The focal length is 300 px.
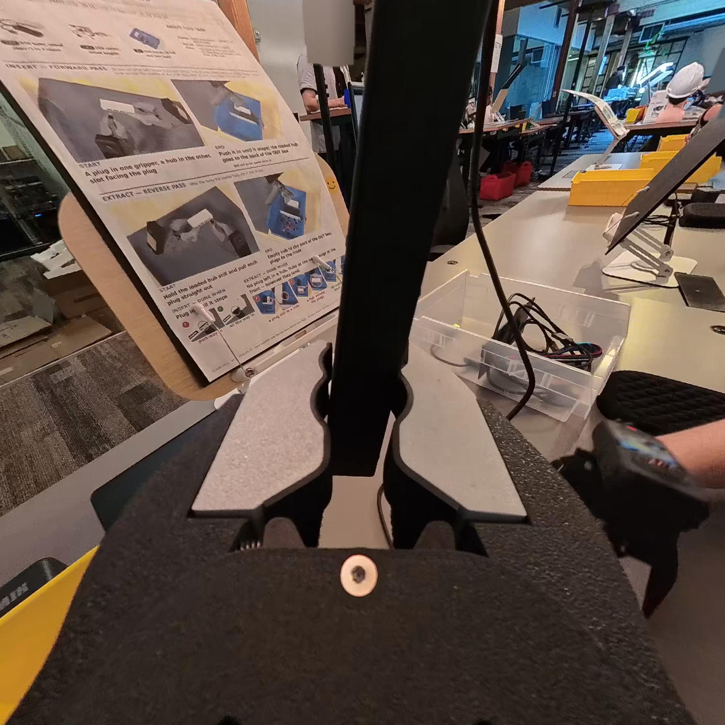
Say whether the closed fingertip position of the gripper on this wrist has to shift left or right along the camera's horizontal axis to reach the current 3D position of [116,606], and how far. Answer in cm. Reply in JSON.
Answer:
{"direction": "left", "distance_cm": 3.8}

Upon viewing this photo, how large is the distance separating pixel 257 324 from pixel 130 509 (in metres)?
0.340

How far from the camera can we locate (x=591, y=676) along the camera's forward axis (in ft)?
0.131

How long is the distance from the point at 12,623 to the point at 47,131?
1.291 feet

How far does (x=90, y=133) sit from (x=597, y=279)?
3.401 ft

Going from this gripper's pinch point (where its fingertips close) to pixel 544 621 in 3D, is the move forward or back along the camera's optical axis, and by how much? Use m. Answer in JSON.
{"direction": "back", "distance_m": 0.099}

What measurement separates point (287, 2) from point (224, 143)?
5.858 m

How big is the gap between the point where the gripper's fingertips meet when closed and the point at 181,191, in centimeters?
31.5

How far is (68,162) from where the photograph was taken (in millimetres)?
268

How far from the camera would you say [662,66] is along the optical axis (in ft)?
14.026

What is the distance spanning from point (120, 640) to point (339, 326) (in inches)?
2.81

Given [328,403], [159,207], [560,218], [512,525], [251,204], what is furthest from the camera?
[560,218]

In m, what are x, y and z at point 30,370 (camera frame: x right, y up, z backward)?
(-2.217, -0.057, -2.031)

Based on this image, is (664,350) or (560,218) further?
(560,218)

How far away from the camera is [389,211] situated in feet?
0.235

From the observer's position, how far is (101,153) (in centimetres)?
28.4

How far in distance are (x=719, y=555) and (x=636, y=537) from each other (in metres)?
0.164

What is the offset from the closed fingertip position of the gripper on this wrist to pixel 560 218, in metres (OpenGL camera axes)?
(0.831, 0.596, -1.128)

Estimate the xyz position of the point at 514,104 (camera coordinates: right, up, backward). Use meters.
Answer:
(2.485, 4.209, -4.960)

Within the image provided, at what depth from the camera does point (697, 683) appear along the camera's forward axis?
234mm

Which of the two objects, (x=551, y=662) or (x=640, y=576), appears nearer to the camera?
(x=551, y=662)

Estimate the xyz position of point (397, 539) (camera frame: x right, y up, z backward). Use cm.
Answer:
(3.8, -19.3, -33.2)

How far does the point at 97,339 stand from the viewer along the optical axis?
2.268 m

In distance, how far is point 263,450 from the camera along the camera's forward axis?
0.246 feet

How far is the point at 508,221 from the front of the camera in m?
1.316

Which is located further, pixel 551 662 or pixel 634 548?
pixel 634 548

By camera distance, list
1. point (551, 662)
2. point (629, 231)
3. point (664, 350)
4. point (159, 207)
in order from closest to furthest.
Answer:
1. point (551, 662)
2. point (159, 207)
3. point (664, 350)
4. point (629, 231)
